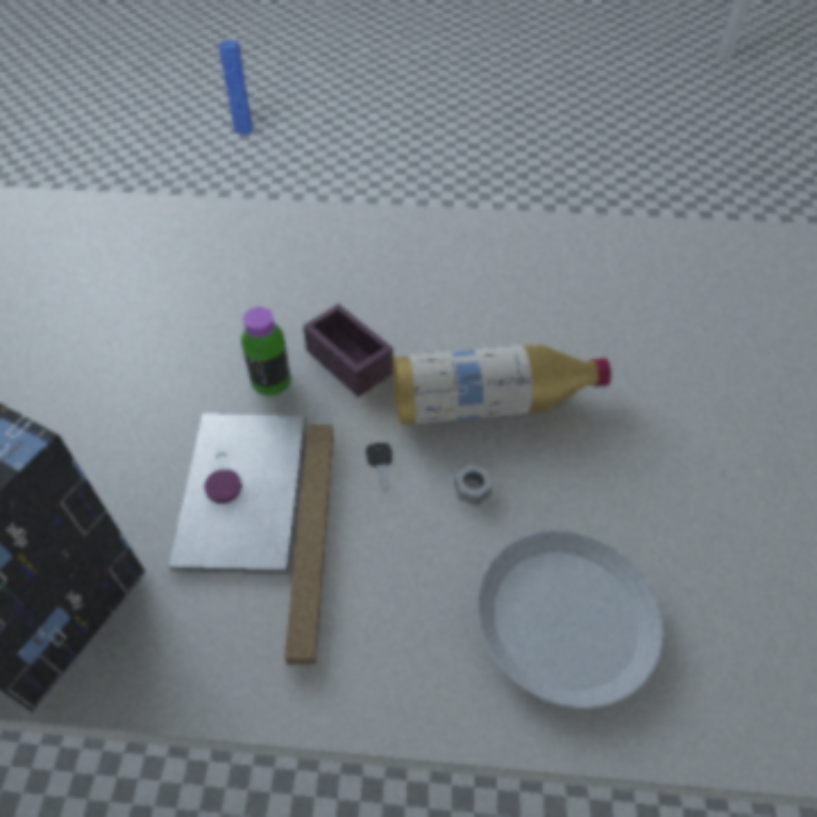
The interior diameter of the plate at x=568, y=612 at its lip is 6 in.
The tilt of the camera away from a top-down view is 37 degrees.
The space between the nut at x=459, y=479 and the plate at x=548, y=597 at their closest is 2 in.
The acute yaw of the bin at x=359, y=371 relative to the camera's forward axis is 45 degrees.
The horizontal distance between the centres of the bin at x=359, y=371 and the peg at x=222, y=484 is 8 in.
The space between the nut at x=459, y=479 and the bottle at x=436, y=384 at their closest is 2 in.
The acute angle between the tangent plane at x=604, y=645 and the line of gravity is 90 degrees.
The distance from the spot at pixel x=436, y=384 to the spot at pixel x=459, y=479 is 4 in.
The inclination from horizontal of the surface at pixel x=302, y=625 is 1 degree.
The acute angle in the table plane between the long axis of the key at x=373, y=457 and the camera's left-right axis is 82 degrees.
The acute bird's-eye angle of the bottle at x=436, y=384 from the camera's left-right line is 8 degrees.
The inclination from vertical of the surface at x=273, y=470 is 90 degrees.
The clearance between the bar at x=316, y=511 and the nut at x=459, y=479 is 5 in.
